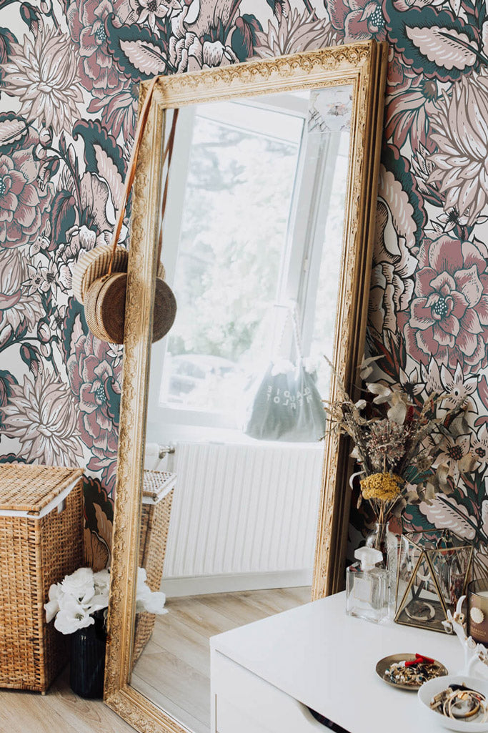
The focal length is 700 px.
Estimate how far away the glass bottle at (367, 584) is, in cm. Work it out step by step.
Opposite edges: (367, 546), (367, 620)
True size ≈ 14.4 cm
Apparent size = 620 − 546 = 74 px
Distance = focal length × true size / apparent size = 700 × 14.4 / 74 = 136.2 cm
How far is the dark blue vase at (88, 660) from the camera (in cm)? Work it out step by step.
Opposite edges: (95, 613), (90, 699)
True size ≈ 25.7 cm
Apparent size = √((95 − 90)² + (699 − 613)²) = 86 px
Distance = focal length × true size / apparent size = 700 × 25.7 / 86 = 209.2 cm
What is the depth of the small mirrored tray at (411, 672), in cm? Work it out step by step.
Opposite edges: (376, 672), (447, 670)
True size ≈ 11.7 cm
Apparent size = √((447 − 376)² + (672 − 670)²) = 71 px
Distance = focal length × true size / apparent size = 700 × 11.7 / 71 = 115.4 cm
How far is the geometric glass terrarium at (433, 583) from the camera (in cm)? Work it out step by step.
Opposite edges: (451, 547), (438, 632)
True size ≈ 16.5 cm
Apparent size = √((451 − 438)² + (632 − 547)²) = 86 px
Distance = focal length × true size / apparent size = 700 × 16.5 / 86 = 134.3 cm
